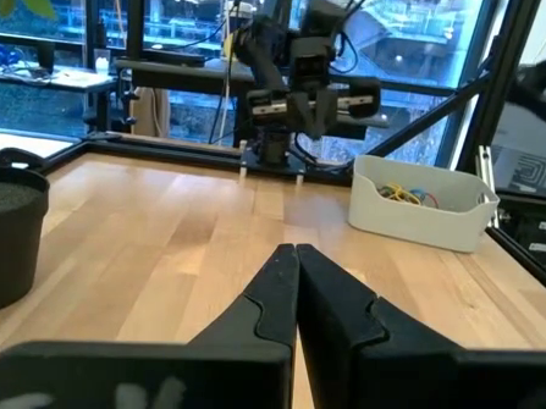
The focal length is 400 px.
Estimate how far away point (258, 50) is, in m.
0.766
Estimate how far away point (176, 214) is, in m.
0.555
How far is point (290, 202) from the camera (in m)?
0.652
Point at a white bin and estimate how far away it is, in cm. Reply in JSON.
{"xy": [447, 227], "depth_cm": 53.5}
